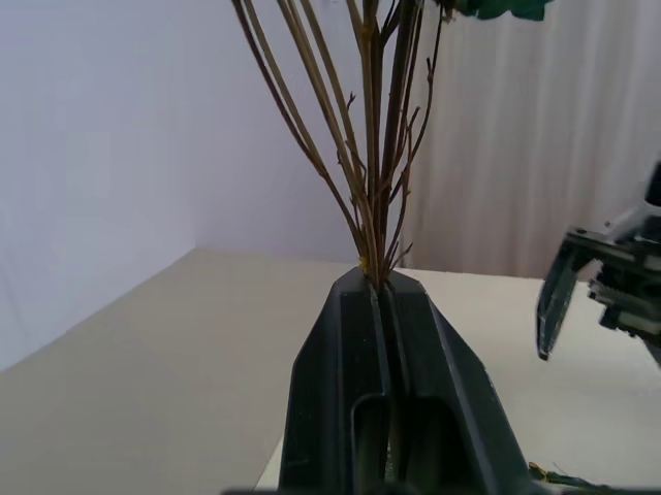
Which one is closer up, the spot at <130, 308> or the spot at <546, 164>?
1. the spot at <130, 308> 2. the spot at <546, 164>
1. the spot at <130, 308>
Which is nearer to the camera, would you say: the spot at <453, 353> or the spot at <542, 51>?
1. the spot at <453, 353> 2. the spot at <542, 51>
1. the spot at <453, 353>
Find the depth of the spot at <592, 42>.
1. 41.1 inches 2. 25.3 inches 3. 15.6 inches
1. 41.1 inches
